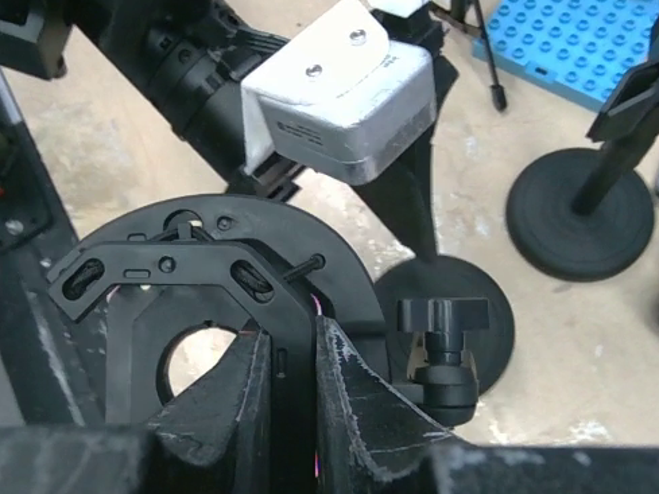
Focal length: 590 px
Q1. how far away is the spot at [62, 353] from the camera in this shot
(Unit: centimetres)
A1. Measured from the camera, the spot at [62, 353] is 50.9 centimetres away.

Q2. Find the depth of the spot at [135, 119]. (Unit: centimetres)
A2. The spot at [135, 119] sits 57.6 centimetres from the camera.

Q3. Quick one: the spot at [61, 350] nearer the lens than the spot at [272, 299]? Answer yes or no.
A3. no

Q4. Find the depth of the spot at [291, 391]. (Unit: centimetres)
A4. Measured from the camera, the spot at [291, 391] is 13.5 centimetres away.

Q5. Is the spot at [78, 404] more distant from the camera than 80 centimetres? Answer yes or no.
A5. no

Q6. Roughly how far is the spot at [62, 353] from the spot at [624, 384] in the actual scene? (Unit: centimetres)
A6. distance from the spot at [62, 353] to the spot at [624, 384] is roughly 46.1 centimetres

